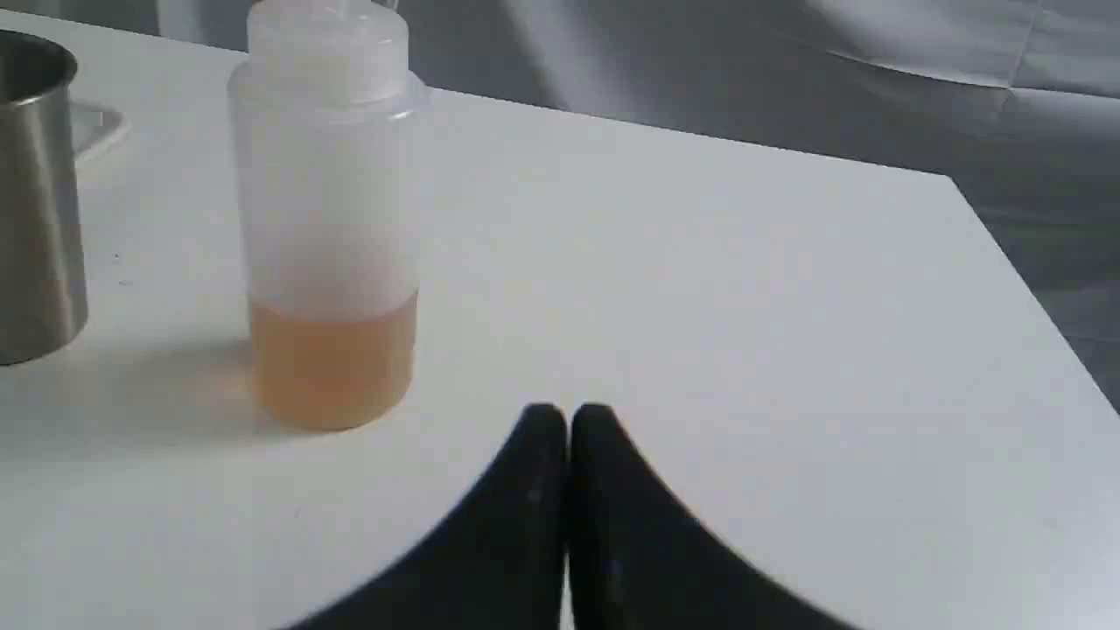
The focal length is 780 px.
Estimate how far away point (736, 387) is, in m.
0.42
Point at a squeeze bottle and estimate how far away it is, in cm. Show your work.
Pixel: (327, 244)
Edge pixels: (241, 215), (412, 215)
Span in pixels = 412 - 241 = 171 px
Actual span ~ 6.3 cm
Depth = focal length * actual span / span in pixels = 780 * 6.3 / 171 = 28.7 cm
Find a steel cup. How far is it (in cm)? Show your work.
Pixel: (34, 200)
Edge pixels: (43, 39), (43, 355)
Span in pixels = 355 - 39 = 316 px
Actual span ~ 13.7 cm
Depth = focal length * actual span / span in pixels = 780 * 13.7 / 316 = 33.8 cm
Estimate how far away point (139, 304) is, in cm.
39.0
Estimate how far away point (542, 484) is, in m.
0.09
